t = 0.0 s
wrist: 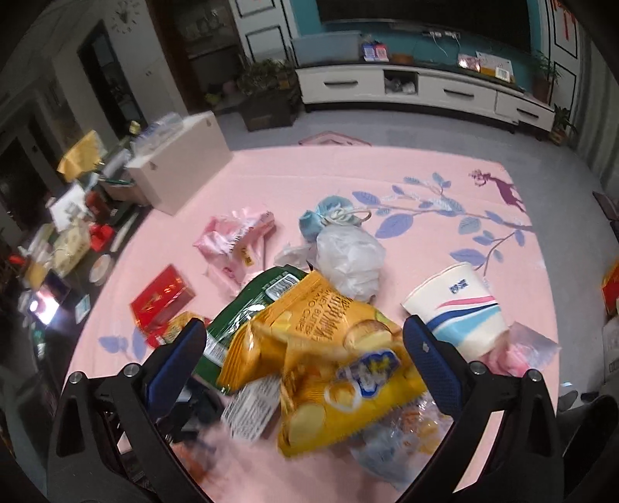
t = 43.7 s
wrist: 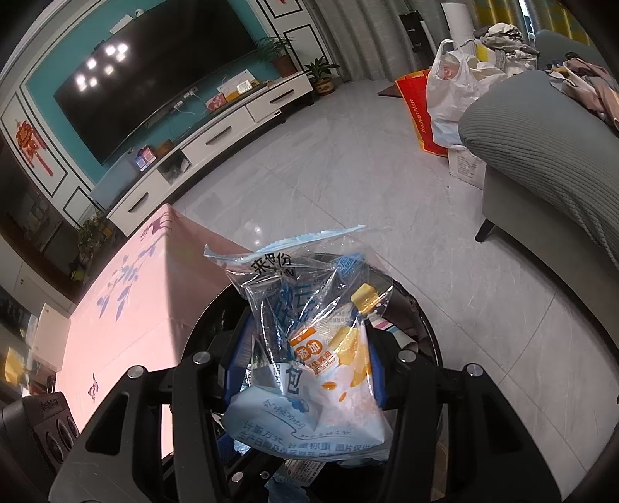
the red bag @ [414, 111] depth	74.0 centimeters
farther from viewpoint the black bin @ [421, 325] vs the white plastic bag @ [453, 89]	the white plastic bag
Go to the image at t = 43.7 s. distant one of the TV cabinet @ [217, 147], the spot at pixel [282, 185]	the TV cabinet @ [217, 147]
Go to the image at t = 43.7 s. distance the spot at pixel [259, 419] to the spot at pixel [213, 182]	171.2 centimeters
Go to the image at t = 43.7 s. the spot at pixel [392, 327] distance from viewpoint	18.2 centimeters
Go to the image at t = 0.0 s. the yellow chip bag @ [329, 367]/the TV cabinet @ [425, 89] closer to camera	the yellow chip bag
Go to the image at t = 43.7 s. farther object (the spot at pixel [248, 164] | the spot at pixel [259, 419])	the spot at pixel [248, 164]
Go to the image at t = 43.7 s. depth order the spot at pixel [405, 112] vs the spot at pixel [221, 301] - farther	the spot at pixel [405, 112]
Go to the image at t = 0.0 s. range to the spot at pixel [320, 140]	127.9 centimeters
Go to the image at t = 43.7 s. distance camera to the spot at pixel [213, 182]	155.7 centimeters
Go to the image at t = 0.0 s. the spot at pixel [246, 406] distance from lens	15.1 centimeters
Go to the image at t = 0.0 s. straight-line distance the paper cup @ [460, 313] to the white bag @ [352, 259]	10.1 centimeters
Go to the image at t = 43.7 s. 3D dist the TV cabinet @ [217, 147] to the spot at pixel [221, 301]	175.1 centimeters
